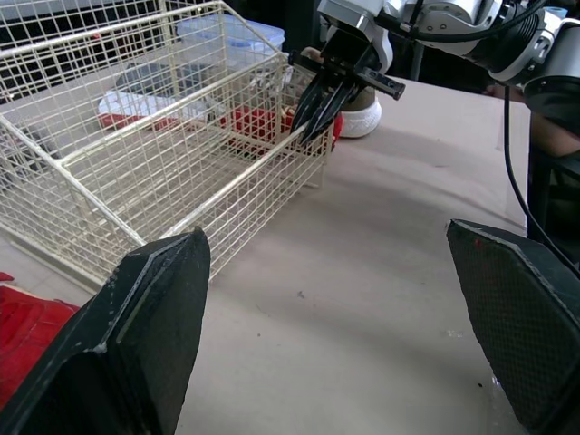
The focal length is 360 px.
(1) What's the extra depth of point (312,163) beyond point (335,36), in cm? Use a full sentence.
Solution: The additional distance from the camera to point (312,163), beyond point (335,36), is 9.7 centimeters.
(2) What's the distance from my viewpoint to point (559,165), in cm? Use a full sentence.
Solution: From where the picture was taken, point (559,165) is about 78.0 centimeters away.
(3) how far is point (312,163) from point (372,209) in real life
Use cm. Use a full sentence.
Solution: The Euclidean distance from point (372,209) to point (312,163) measures 8.6 centimeters.
(4) Calculate the distance from point (391,188) to point (7,245). Use cm. Use a full sentence.
Solution: A string stretched from point (391,188) to point (7,245) would measure 40.1 centimeters.
(5) Which of point (391,128) and point (7,245) is at the front, depth-wise? Use a full sentence.
Solution: Comparing point (391,128) and point (7,245), the smaller distance from the camera belongs to point (7,245).
(6) i need the depth for point (372,209)
Use cm. Use a full sentence.
Solution: The camera sees point (372,209) at a depth of 39.5 centimeters.
(7) I'd like the distance from the camera to point (391,188). Use cm. Use a full sentence.
Solution: In this image, the depth of point (391,188) is roughly 43.0 centimeters.
